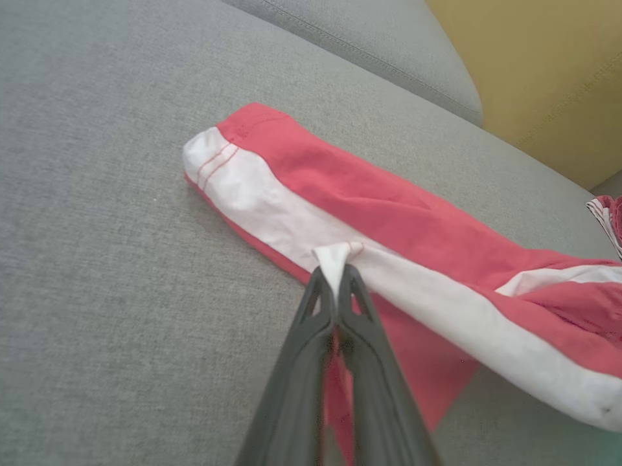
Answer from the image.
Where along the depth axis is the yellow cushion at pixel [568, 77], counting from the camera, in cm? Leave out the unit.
53.6
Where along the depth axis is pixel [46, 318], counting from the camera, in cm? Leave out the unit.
11.9
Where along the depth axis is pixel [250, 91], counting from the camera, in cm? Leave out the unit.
23.5
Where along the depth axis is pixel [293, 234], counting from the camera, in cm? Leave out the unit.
16.3
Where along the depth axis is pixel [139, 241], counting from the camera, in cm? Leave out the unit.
14.6
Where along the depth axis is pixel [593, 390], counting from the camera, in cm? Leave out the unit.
13.4
